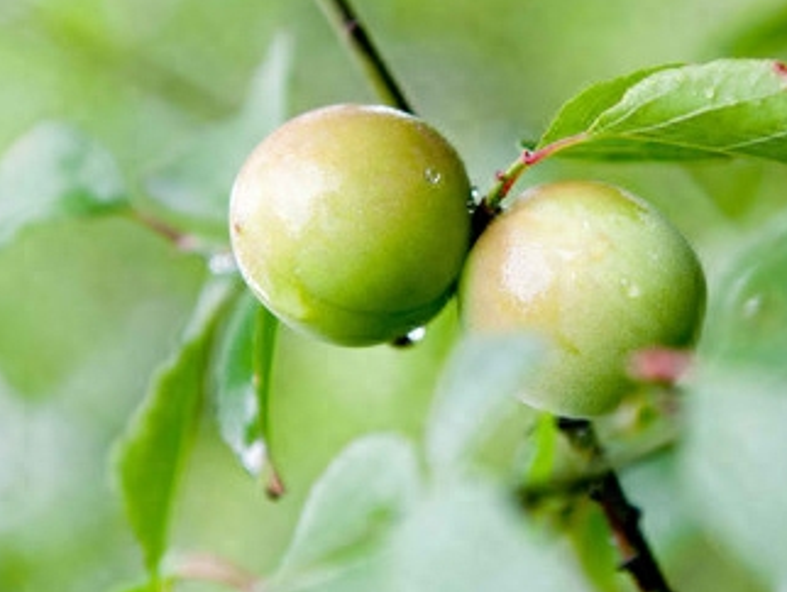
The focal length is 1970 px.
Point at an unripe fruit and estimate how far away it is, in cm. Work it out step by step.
Location: (353, 223)
Edges: (238, 267), (468, 179)
Size in pixels = √((468 − 238)² + (267 − 179)²) = 246 px
Physical size ≈ 3.2 cm
Distance from the camera = focal length × physical size ÷ size in pixels = 1970 × 3.2 ÷ 246 = 25.6 cm
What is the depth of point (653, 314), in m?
0.25
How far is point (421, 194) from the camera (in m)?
0.26
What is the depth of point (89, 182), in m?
0.30
